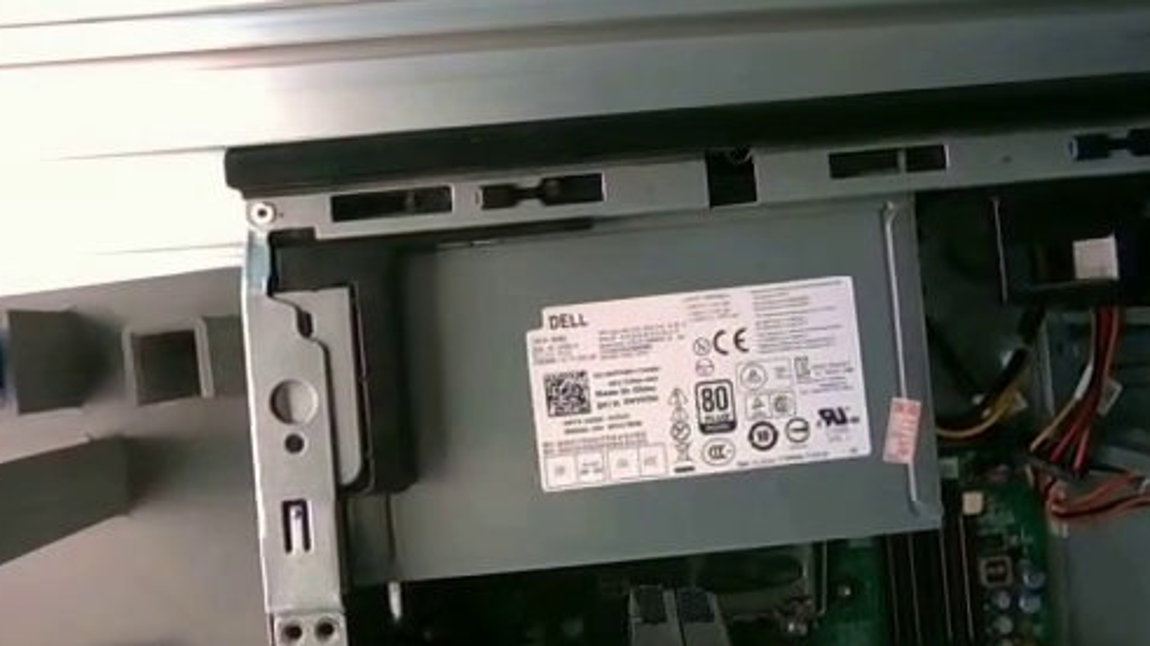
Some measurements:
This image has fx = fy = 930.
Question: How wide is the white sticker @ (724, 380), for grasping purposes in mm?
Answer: 43 mm.

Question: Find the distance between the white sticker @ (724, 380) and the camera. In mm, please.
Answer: 218 mm.

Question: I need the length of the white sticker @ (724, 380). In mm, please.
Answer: 78 mm.

